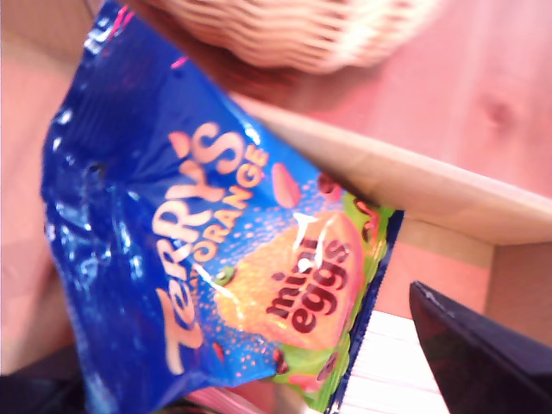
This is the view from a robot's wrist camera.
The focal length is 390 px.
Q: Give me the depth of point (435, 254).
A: Close to 8.5 inches.
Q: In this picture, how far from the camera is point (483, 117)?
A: 9.4 inches.
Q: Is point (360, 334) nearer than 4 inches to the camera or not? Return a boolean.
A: False
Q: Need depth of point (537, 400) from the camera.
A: Roughly 2.9 inches.
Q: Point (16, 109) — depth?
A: Around 7.5 inches.
